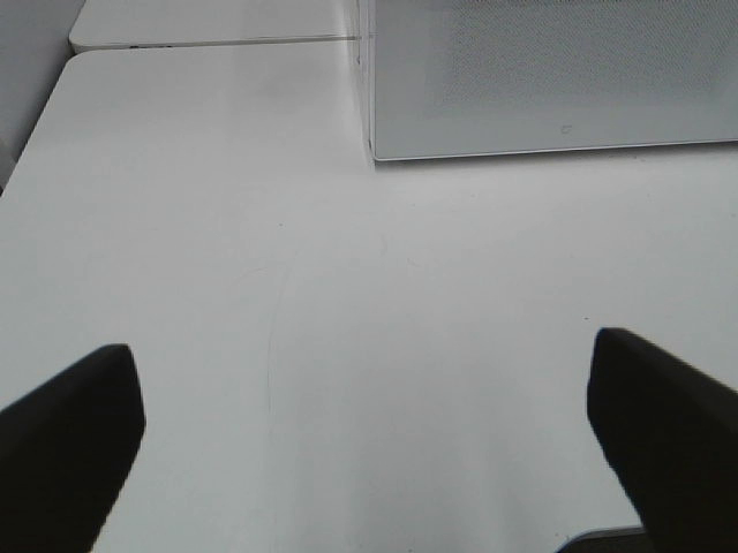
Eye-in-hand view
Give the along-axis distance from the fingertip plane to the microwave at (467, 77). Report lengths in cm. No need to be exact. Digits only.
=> 38
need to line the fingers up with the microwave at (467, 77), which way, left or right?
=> right
